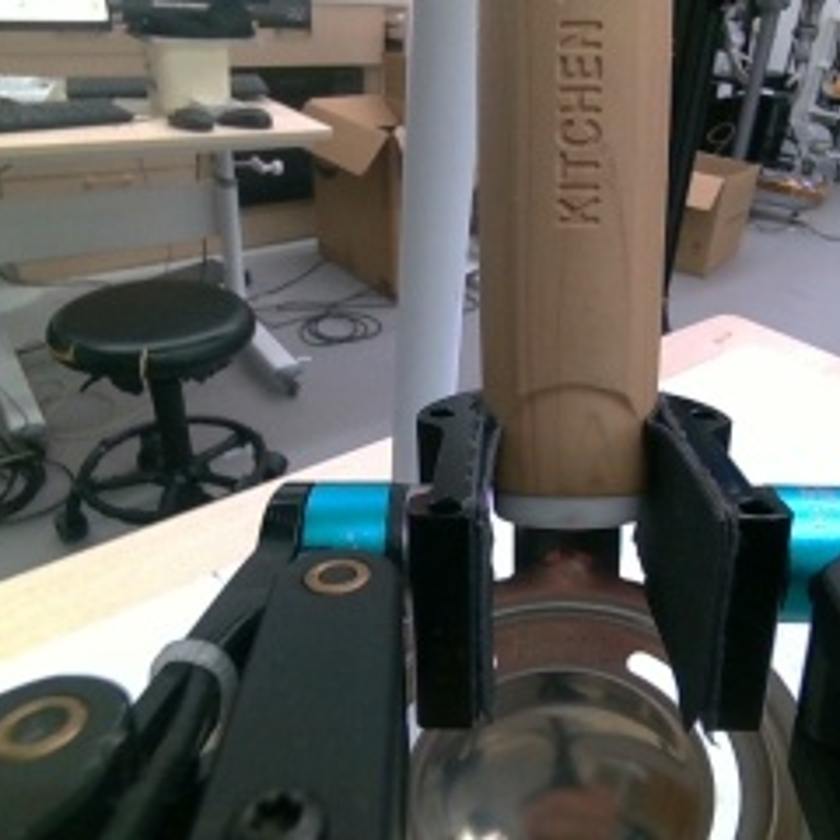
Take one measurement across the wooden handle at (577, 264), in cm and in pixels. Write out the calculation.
Actual size ≈ 2.3 cm
Opposite edges: (481, 264), (663, 264)
Size in pixels = 663 - 481 = 182 px
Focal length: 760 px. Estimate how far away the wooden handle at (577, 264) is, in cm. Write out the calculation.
Depth = focal length × actual size / size in pixels = 760 × 2.3 / 182 = 9.6 cm
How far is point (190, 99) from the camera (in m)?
1.558
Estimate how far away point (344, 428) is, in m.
1.751
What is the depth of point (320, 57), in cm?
254.3
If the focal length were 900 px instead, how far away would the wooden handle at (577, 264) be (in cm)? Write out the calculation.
Depth = focal length × actual size / size in pixels = 900 × 2.3 / 182 = 11.4 cm
